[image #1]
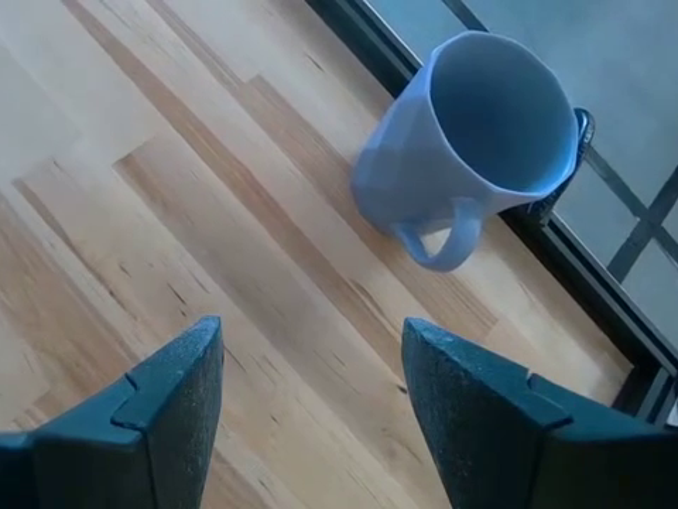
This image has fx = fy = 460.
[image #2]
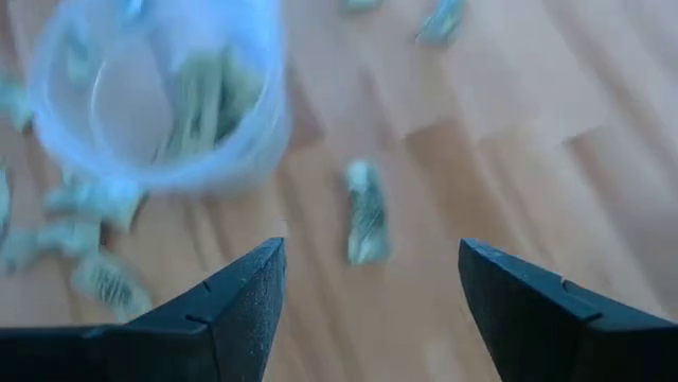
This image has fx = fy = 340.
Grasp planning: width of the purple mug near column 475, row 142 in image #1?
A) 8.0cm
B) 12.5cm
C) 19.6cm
A)

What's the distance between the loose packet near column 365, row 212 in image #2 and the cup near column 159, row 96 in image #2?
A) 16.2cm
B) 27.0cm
A)

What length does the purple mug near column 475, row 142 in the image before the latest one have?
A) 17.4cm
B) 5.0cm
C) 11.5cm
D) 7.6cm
C)

